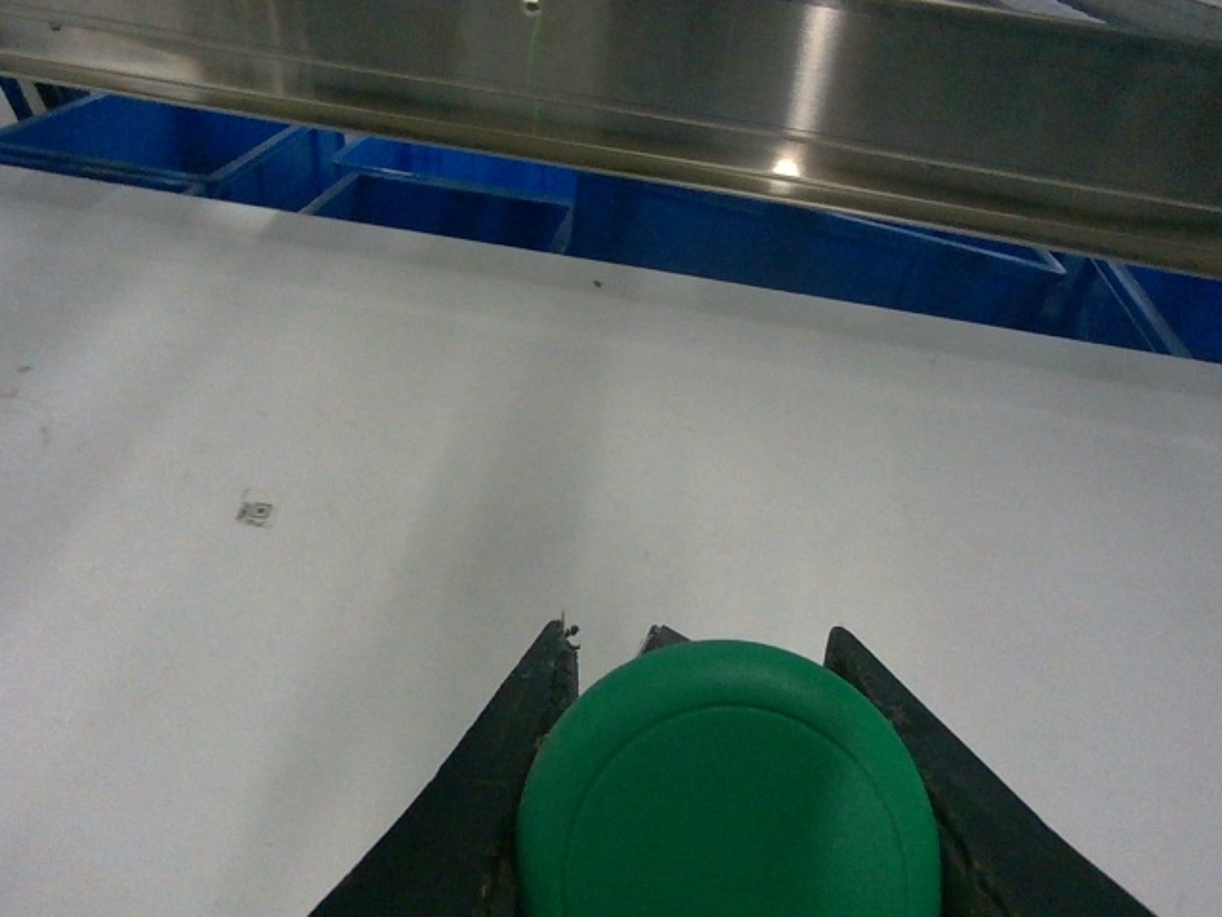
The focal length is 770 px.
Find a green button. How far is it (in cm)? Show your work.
Position in the image: (730, 786)
Edges: (526, 778), (923, 778)
Size in the image = 923 - 526 = 397 px
Physical size: about 3.6 cm
Distance from the camera = focal length * physical size / size in the image = 770 * 3.6 / 397 = 7.0 cm
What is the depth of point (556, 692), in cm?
8.1
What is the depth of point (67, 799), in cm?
24.9
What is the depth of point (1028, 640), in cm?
32.9
